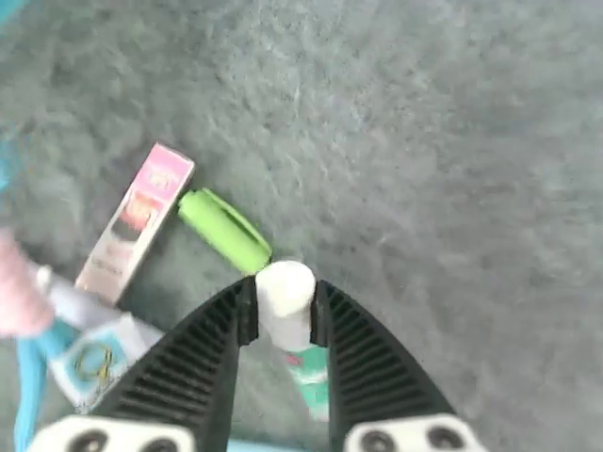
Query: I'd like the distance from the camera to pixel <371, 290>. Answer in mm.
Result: 188 millimeters
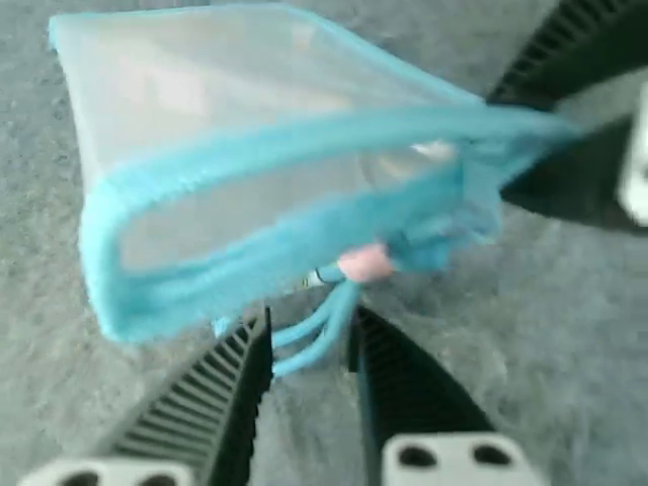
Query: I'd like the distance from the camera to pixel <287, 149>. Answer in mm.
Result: 78 millimeters
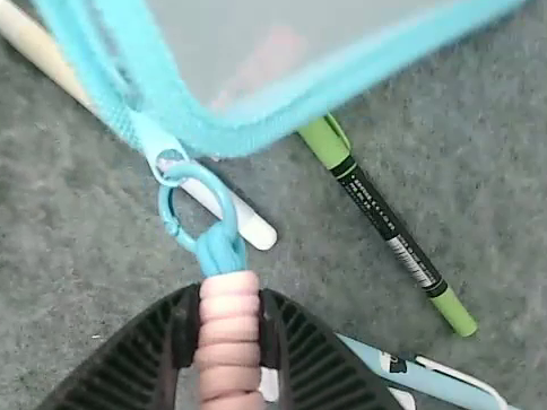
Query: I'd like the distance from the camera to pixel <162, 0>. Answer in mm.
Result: 211 millimeters
